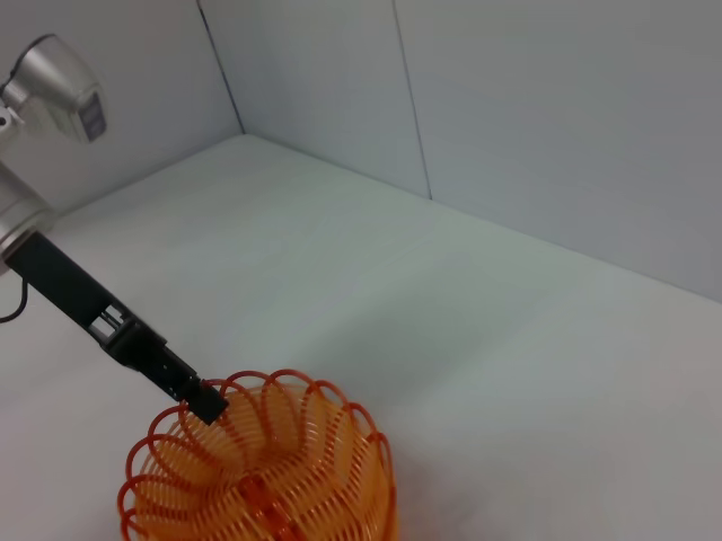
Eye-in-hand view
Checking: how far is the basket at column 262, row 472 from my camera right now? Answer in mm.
402 mm
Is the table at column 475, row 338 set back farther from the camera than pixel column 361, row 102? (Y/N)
N
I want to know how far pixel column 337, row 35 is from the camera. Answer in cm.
64.2 cm
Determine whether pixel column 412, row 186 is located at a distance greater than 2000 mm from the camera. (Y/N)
N
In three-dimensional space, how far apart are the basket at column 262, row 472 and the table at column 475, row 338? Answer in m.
0.172 m
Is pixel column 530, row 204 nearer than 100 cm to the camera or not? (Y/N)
Y
